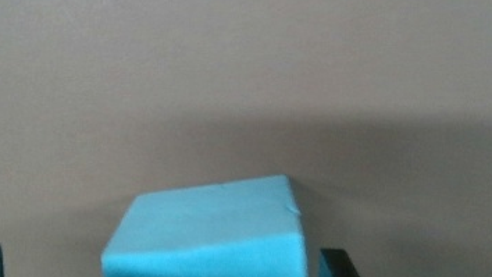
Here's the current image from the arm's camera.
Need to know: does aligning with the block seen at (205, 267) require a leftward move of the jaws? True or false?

False.

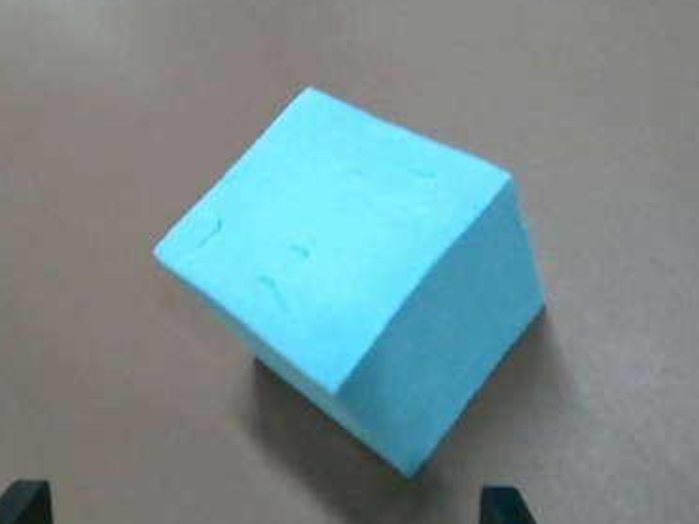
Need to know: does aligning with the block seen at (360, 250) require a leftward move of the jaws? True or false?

False.

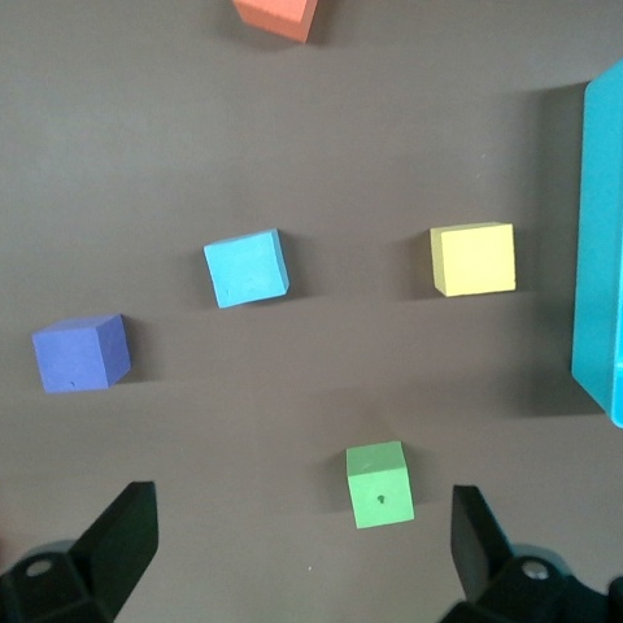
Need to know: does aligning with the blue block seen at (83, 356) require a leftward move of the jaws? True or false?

True.

